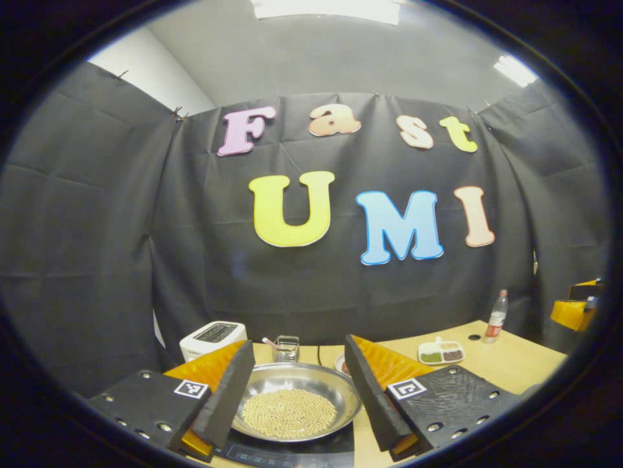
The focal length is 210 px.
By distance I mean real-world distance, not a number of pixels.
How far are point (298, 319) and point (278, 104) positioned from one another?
1250 mm

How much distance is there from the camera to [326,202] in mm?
820

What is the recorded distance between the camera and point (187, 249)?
79.8cm

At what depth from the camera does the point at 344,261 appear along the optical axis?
792mm

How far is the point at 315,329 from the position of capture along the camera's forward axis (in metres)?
0.766

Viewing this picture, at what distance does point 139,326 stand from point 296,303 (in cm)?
74.1

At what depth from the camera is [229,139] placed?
35.99 inches

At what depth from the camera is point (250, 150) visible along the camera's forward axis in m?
0.891

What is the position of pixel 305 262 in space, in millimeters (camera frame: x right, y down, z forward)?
(-21, 126, 793)

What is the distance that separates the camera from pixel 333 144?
0.877 meters

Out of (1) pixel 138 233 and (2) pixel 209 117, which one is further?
(2) pixel 209 117

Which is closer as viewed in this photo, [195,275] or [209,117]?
[195,275]

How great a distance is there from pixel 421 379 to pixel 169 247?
3.329ft

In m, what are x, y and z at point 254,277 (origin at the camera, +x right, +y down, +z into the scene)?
(-0.228, 0.195, 0.786)

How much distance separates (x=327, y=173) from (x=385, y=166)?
0.268 meters

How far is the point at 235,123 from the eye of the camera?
3.053ft

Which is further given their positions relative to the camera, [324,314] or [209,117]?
[209,117]
